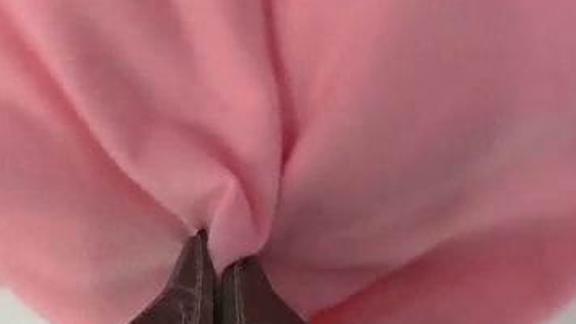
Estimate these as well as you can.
| fingertips to the pink cloth near (x=407, y=35) | 6.4 centimetres |
